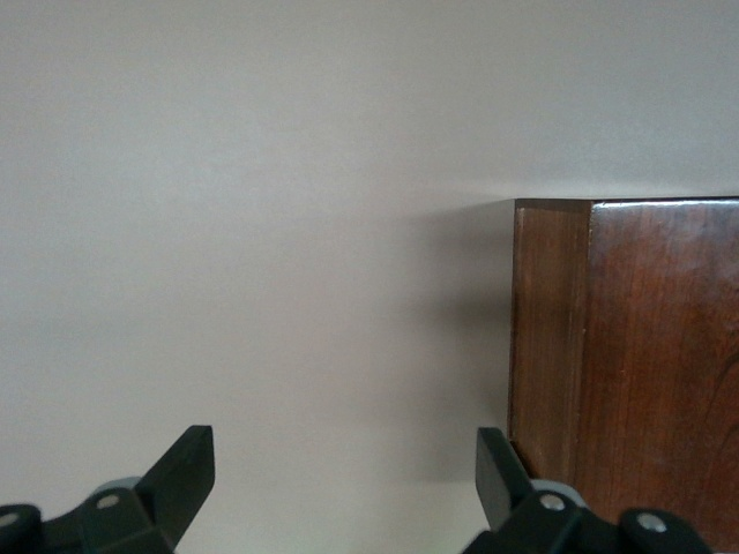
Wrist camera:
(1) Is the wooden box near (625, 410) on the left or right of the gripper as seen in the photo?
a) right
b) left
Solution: a
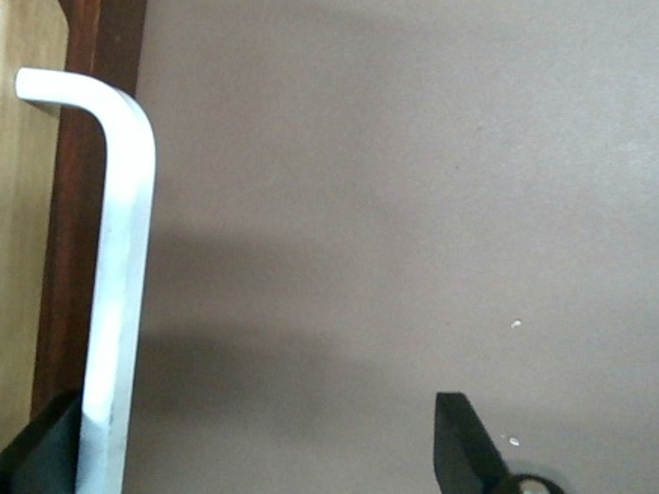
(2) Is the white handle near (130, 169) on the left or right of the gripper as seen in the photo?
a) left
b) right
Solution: a
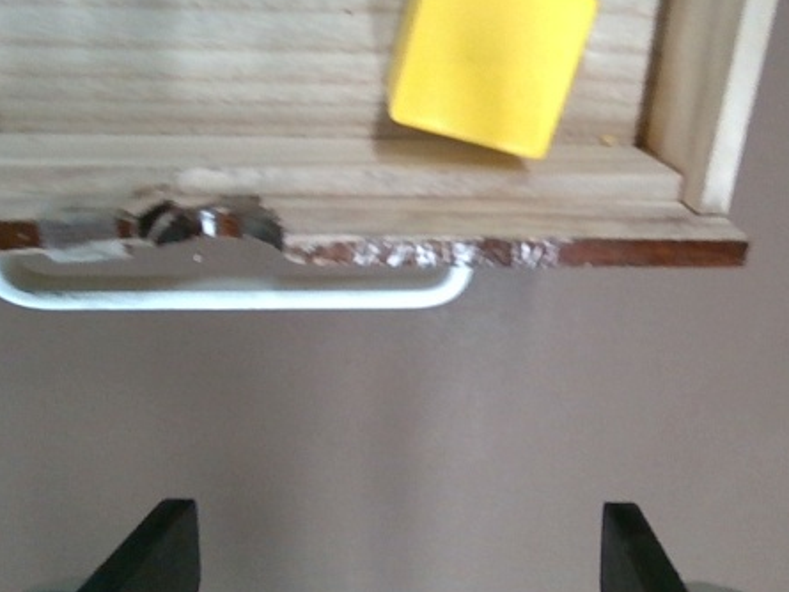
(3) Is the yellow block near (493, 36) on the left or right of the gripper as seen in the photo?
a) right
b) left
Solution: a
